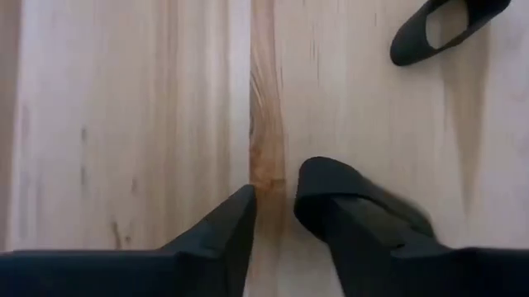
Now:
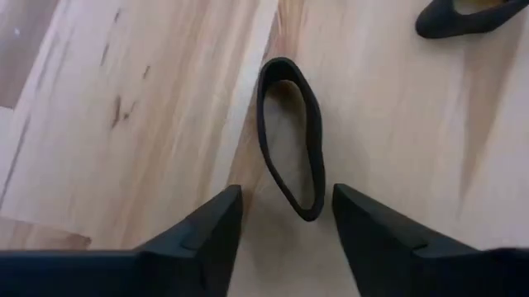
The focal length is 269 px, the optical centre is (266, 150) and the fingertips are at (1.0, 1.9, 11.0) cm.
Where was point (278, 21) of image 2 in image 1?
[254, 90]
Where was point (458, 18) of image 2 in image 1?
[430, 50]
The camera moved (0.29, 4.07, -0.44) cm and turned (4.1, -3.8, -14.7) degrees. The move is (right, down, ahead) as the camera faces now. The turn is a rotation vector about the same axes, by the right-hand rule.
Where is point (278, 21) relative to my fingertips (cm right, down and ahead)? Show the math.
Match in image 1: (254, 90)
Lens distortion: small
With the camera's turn undone = (254, 90) rotated by (-4.1, 3.8, 14.7) degrees = (285, 111)
Shift in y = 111 - 21 = 90 px
Pixels from centre = 111 - 150 = -39 px
Depth = (focal length * move down - pixels from centre * move ahead) / shift = (269 * 4.07 - (-39) * (-0.44)) / 90 = (1094.83 - 17.16) / 90 = 1077.67 / 90 = 12.0 cm
Right of the camera = (x - centre x) * depth / focal length = (278 - 266) * 12.0 / 269 = 0.5 cm
Down from the camera = (y - centre y) * depth / focal length = (21 - 150) * 12.0 / 269 = -5.8 cm
From the fingertips = (right, down, depth) - fingertips = (0.5, -5.8, 12.0) - (1.0, 1.9, 11.0) = (-0.5, -7.7, 1.0) cm
Would closing now pinch that exact spot? no
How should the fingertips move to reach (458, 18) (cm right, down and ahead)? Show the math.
Match in image 1: (430, 50)
Lens distortion: small
With the camera's turn undone = (430, 50) rotated by (-4.1, 3.8, 14.7) degrees = (471, 115)
Shift in y = 115 - 18 = 97 px
Pixels from centre = 115 - 150 = -35 px
Depth = (focal length * move down - pixels from centre * move ahead) / shift = (269 * 4.07 - (-35) * (-0.44)) / 97 = (1094.83 - 15.4) / 97 = 1079.43 / 97 = 11.1 cm
Right of the camera ≈ 8.1 cm
Down from the camera ≈ -5.5 cm
From the fingertips = (right, down, depth) - fingertips = (8.1, -5.5, 11.1) - (1.0, 1.9, 11.0) = (7.1, -7.4, 0.1) cm
Would closing now pinch that exact spot? no
